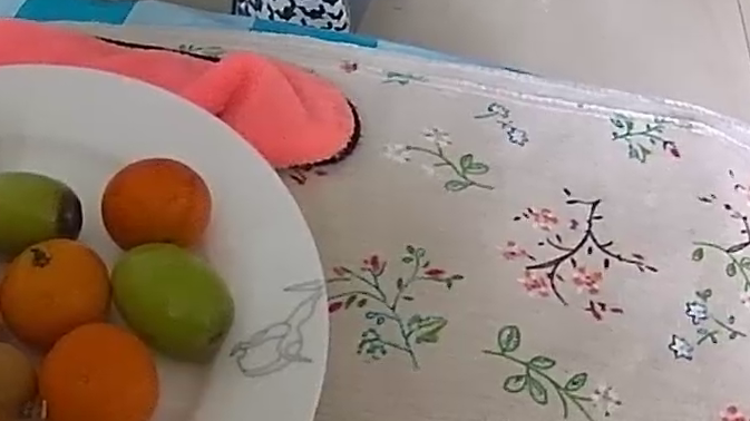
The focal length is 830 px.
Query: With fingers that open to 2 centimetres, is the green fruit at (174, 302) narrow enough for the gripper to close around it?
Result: no
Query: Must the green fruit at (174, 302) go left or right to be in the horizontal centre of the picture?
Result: right
